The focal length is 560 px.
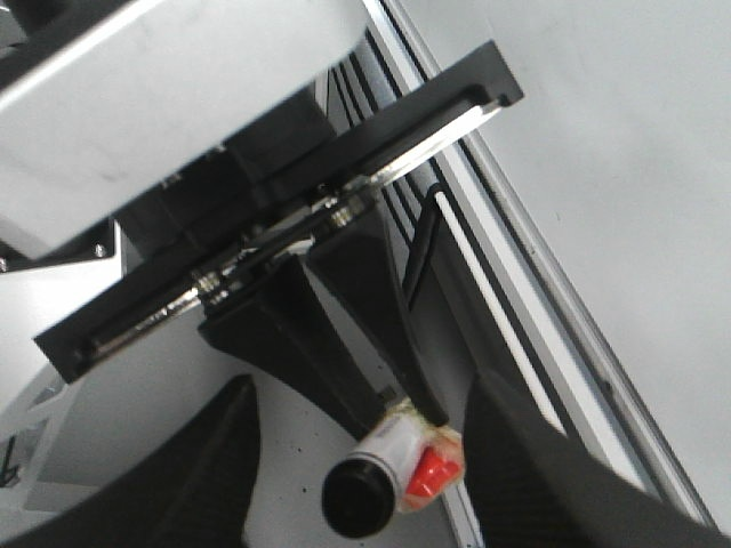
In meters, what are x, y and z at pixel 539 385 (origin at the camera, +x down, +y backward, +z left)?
(0.097, -0.442, -0.134)

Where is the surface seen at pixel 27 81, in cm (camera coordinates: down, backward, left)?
(-2.3, -7.1, 4.3)

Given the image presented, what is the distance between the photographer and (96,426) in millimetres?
1067

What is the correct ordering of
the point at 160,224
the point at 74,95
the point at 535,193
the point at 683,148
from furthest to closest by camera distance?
the point at 535,193 > the point at 683,148 > the point at 160,224 > the point at 74,95

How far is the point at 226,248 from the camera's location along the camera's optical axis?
0.500ft

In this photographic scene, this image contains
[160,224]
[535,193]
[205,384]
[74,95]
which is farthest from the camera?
[205,384]

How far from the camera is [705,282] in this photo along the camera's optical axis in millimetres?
266

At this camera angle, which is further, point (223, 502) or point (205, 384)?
point (205, 384)

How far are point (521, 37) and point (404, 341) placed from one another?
29.0cm

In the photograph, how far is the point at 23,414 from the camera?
44.5 centimetres

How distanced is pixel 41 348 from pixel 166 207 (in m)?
0.064

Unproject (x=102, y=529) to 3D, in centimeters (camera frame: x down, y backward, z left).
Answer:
(3.0, -6.4, 3.0)

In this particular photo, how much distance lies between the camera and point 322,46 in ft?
0.279

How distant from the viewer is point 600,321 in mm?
345

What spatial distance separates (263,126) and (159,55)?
0.067 m

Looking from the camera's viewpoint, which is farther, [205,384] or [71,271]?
[205,384]

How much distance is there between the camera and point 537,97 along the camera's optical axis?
14.48 inches

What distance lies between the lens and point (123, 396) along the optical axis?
1.110 m

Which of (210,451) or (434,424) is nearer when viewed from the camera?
(210,451)

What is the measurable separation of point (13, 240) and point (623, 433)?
0.371 m

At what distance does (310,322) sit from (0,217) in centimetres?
9.8

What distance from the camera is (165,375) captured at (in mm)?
1149

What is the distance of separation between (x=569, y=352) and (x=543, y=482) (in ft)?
1.126
